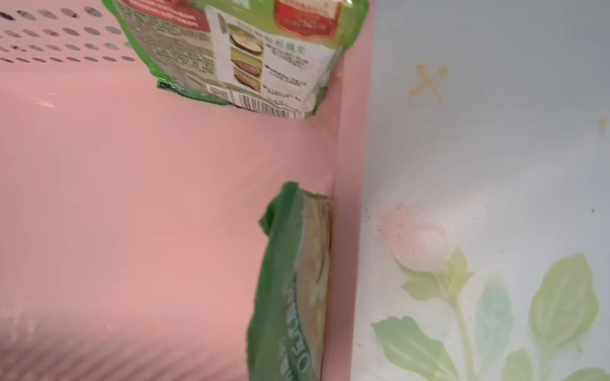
1. Relative to the camera, is the spot at (438, 83) farther off than the pink perforated basket @ (67, 211)?
[1] No
[2] Yes
[1]
2. From the camera, how far is the spot at (33, 138)?
[1] 27.0 cm
[2] 112.9 cm
[3] 55.2 cm
[1]
3. Guess how far the spot at (289, 120) is from the lens.
[1] 15.8 cm
[2] 23.2 cm
[3] 50.2 cm
[4] 34.2 cm
[2]
4. What's farther from the viewpoint: the spot at (170, 17) or the spot at (423, 56)?
[1] the spot at (423, 56)
[2] the spot at (170, 17)
[1]
5. Looking at this photo, what's the depth of the spot at (536, 190)?
[1] 13.9 cm
[2] 20.4 cm
[2]
6. How far do you reckon the pink perforated basket @ (67, 211) is from the spot at (536, 190)?
[1] 45.4 cm
[2] 22.8 cm
[3] 32.2 cm
[3]
7. How far from the camera would you say the spot at (585, 309) is?
[1] 52.8 cm
[2] 31.9 cm
[3] 19.3 cm
[3]
